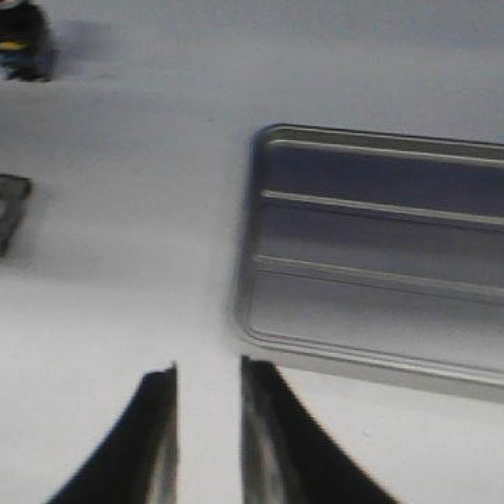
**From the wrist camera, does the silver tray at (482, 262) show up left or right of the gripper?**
right

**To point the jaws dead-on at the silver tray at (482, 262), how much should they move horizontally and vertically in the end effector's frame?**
14.9 cm to the right and 7.6 cm down

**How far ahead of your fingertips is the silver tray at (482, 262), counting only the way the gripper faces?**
~24.5 cm

